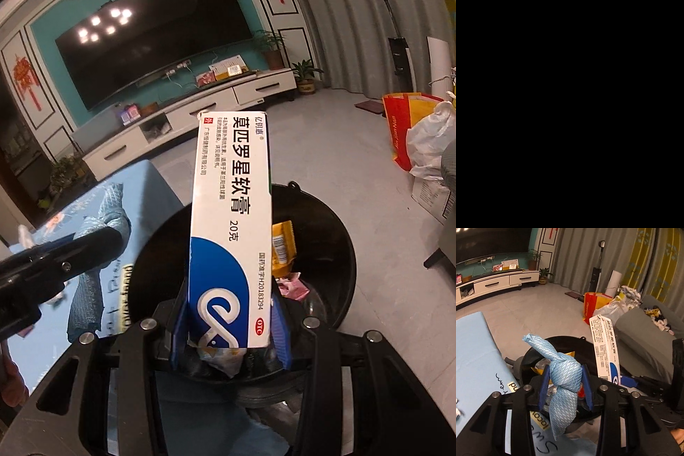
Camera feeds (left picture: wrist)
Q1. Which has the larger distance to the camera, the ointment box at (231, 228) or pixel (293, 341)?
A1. ointment box at (231, 228)

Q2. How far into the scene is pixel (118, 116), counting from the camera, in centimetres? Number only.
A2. 150.5

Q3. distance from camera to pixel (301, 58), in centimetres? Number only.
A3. 167.2

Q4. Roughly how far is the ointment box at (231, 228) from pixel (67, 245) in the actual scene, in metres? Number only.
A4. 0.088

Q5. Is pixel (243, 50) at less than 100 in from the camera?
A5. Yep.

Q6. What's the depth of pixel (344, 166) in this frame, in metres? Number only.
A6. 0.889

